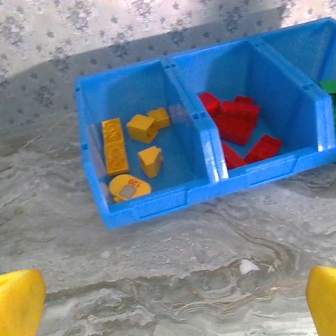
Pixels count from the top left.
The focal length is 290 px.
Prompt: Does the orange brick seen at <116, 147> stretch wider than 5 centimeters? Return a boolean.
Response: false

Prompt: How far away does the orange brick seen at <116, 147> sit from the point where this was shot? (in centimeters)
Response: 47 centimeters

